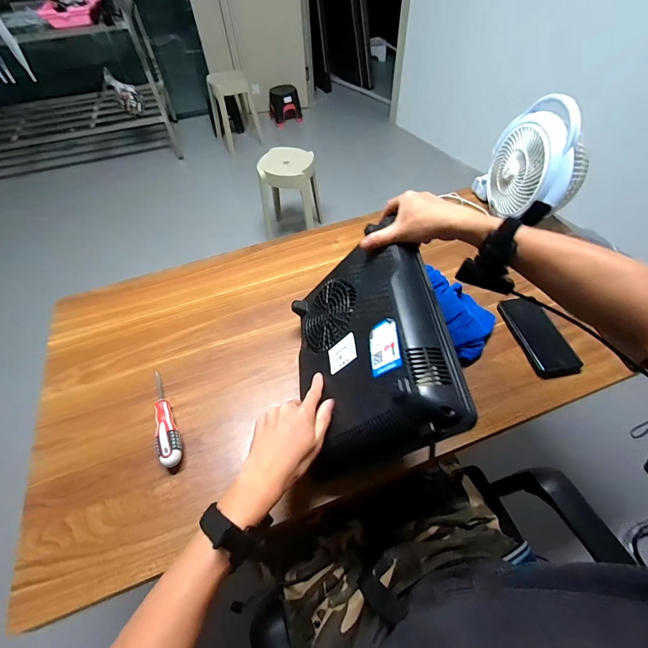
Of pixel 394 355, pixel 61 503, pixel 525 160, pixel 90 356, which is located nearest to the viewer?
pixel 394 355

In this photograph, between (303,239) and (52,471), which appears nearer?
(52,471)

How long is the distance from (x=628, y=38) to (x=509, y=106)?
0.776 meters

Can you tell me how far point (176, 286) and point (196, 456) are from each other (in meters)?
0.385

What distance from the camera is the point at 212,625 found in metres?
0.846

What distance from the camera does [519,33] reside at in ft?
4.439

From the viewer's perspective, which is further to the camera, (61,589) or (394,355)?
(61,589)

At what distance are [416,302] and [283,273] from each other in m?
0.416

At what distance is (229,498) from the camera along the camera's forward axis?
0.367m

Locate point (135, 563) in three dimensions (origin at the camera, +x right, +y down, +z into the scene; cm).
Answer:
(-25.9, 32.9, 46.4)

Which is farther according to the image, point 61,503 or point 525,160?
point 525,160

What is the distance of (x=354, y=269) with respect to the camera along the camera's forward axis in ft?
1.727

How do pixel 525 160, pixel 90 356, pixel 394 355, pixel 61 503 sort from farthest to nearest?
pixel 525 160
pixel 90 356
pixel 61 503
pixel 394 355

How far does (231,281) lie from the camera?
76.7 cm

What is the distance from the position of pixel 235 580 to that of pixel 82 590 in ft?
1.958

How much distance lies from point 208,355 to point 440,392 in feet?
1.494

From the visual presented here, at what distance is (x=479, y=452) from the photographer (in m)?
0.912

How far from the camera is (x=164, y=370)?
0.631m

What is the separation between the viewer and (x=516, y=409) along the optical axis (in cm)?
57.4

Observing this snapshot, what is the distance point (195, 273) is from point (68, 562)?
0.546m

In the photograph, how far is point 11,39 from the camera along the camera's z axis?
1841 mm

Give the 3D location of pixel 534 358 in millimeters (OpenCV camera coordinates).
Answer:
(379, 62, 607)

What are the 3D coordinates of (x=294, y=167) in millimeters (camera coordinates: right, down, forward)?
(-141, -743, 1604)
